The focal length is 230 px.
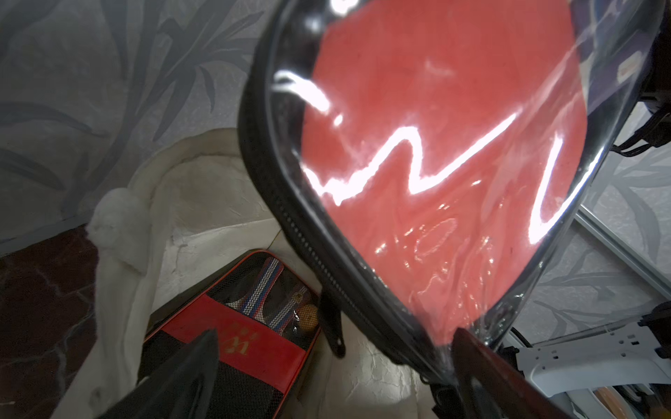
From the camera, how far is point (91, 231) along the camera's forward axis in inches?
5.10

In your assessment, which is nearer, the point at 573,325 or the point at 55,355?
the point at 55,355

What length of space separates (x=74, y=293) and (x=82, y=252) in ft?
0.193

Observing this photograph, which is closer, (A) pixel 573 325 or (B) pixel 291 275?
(B) pixel 291 275

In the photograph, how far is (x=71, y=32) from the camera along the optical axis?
0.825 feet

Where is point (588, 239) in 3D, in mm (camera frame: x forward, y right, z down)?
(587, 637, 72)

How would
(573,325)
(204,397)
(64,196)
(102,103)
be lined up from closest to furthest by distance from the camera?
(204,397) → (102,103) → (64,196) → (573,325)

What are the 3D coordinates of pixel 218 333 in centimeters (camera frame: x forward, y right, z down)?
(30.2, -14.8, 15.0)

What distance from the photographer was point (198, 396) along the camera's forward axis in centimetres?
8.4

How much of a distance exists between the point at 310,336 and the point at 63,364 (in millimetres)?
297

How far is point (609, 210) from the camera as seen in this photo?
1.812 ft

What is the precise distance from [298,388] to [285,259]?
189 millimetres

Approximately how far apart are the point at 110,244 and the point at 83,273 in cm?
32.0

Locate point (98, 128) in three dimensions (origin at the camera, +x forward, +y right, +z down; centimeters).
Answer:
(33.4, -33.5, -10.7)

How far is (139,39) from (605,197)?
93.8cm

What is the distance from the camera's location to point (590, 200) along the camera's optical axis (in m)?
0.562

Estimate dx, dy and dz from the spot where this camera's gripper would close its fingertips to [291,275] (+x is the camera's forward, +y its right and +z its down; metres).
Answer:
(0.324, -0.076, 0.061)

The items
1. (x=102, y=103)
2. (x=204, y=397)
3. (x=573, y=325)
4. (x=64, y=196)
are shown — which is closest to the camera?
(x=204, y=397)

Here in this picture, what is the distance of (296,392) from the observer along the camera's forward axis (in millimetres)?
308

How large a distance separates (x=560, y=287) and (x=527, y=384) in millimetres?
844

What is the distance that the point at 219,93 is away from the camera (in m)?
0.465

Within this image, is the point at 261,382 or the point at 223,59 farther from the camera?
the point at 223,59

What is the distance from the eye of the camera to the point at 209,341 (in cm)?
9.0

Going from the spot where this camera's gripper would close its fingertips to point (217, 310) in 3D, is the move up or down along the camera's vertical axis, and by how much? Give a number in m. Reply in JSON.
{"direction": "down", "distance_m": 0.080}

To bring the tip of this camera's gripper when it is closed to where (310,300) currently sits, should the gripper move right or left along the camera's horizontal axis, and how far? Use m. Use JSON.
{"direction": "left", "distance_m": 0.042}

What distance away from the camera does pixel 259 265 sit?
0.401 meters

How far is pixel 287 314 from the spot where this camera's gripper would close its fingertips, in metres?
0.306
